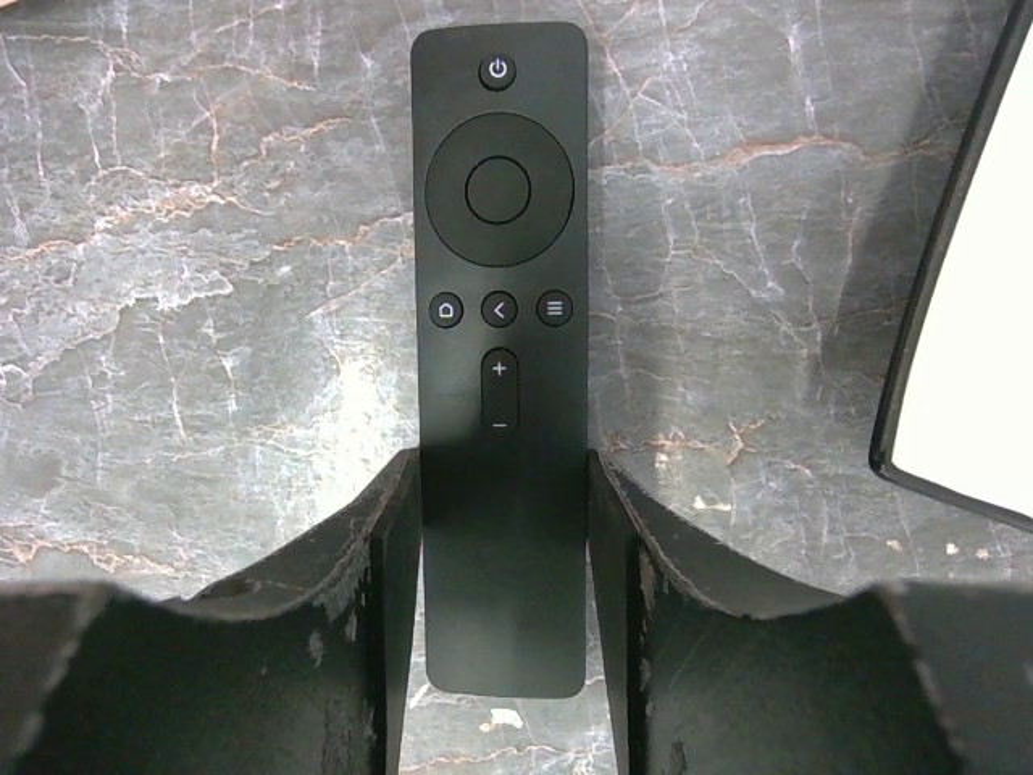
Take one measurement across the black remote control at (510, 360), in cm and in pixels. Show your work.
True span ≈ 3.7 cm
Endpoints: (418, 360), (586, 360)
Span in the image = 586 - 418 = 168 px
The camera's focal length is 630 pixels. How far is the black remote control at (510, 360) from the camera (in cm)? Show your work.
Depth = focal length * true span / span in the image = 630 * 3.7 / 168 = 13.9 cm
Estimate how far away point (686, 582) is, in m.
0.075
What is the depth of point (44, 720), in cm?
3.0
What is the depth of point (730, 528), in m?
0.152
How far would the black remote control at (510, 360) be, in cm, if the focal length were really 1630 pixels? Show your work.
Depth = focal length * true span / span in the image = 1630 * 3.7 / 168 = 35.9 cm
